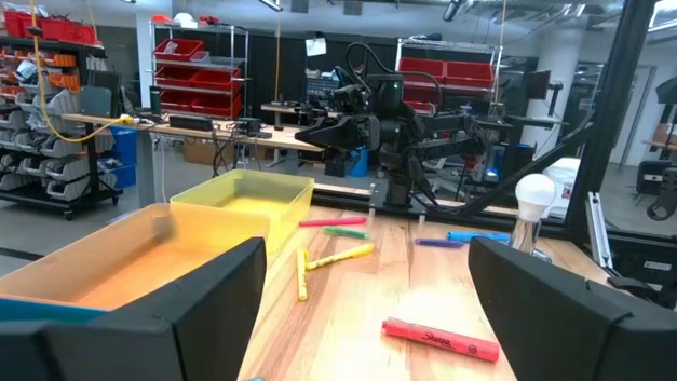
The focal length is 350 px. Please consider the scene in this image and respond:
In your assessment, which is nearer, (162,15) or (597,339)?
(597,339)

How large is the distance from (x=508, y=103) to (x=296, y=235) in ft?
14.21

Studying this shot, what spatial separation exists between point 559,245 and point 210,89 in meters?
4.97

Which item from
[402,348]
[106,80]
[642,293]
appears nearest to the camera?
[402,348]

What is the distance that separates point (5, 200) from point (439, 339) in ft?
11.96

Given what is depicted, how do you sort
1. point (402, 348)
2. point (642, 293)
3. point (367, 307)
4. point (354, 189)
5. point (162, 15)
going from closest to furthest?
point (402, 348) → point (367, 307) → point (642, 293) → point (354, 189) → point (162, 15)

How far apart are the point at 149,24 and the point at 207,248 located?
5.53 metres

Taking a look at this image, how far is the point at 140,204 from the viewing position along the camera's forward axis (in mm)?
2880

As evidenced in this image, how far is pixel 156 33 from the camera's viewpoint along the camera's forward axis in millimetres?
4976

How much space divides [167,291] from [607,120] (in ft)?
2.61

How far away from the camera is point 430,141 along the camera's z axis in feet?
2.58

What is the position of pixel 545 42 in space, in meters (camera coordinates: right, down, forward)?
(2.634, -1.879, 4.412)

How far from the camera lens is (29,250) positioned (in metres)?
2.19

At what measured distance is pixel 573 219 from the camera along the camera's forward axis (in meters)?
0.70

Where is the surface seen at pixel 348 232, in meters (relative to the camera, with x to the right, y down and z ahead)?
(0.018, 0.078, 0.649)

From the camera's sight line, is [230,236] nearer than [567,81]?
Yes

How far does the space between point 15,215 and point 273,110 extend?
2777 millimetres

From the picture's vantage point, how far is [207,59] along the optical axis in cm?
493.8

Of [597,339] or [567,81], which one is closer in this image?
[597,339]

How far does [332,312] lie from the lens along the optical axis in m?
0.42

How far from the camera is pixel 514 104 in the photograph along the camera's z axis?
13.580 ft

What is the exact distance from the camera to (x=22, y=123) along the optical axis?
2.59 m

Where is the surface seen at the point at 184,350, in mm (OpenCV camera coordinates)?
(-27, 28, 60)
